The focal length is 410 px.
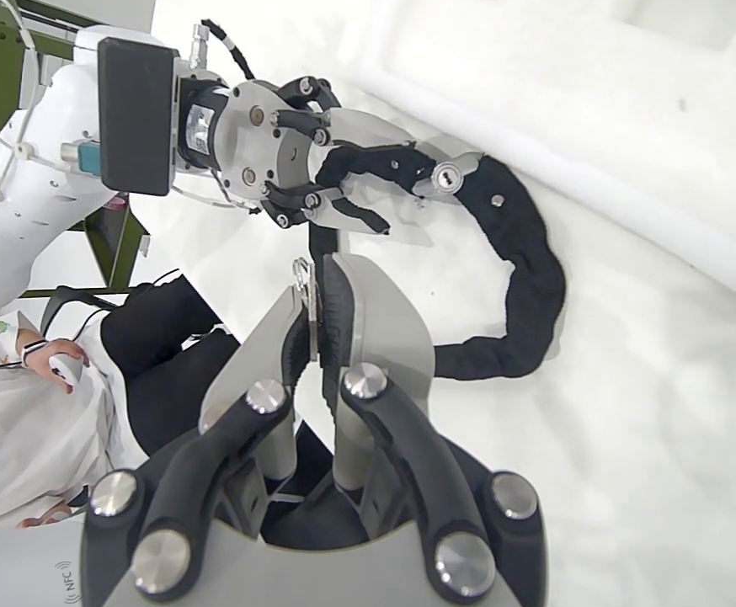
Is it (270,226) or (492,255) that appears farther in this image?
(270,226)

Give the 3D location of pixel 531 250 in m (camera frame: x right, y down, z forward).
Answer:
(0.095, -0.031, 0.239)

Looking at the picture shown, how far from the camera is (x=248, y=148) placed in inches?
9.93

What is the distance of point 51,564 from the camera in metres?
0.311

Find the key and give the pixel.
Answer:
(305, 274)

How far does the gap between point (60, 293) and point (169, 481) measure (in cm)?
115.0

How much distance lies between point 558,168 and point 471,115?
5.9 centimetres

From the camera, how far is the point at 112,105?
0.160 metres

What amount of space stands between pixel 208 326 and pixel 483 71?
77.0 centimetres

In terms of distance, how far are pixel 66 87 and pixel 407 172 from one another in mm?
264

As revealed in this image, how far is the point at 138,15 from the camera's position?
1.613 m

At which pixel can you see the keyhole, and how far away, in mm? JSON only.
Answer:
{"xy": [446, 177], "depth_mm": 235}

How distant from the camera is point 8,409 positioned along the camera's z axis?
2.259ft

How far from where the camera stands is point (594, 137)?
0.192 meters

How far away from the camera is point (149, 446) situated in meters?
0.800

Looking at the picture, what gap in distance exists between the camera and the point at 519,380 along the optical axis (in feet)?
0.877

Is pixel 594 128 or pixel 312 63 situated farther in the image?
pixel 312 63

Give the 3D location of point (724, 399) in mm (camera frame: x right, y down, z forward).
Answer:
(175, 47, 201)

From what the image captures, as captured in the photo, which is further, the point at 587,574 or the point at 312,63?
the point at 312,63
